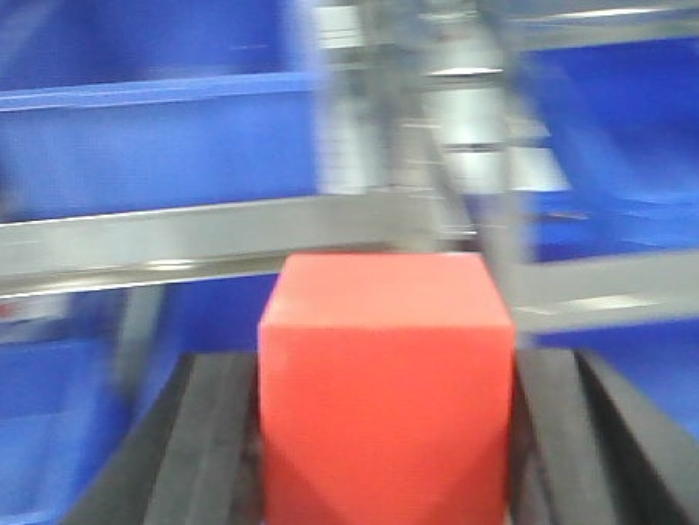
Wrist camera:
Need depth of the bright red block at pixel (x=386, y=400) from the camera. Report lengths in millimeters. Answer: Estimated at 104 millimeters.
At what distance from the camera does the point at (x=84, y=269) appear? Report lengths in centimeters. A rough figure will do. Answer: I'd say 91 centimeters.
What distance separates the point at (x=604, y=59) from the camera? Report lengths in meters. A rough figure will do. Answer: Depth: 1.30 meters.
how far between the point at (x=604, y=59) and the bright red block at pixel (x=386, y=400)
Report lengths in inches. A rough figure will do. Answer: Around 52 inches, point to point.
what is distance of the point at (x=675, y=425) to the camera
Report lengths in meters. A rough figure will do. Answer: The camera is 0.09 meters from the point at (x=675, y=425).
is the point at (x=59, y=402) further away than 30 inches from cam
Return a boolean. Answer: true
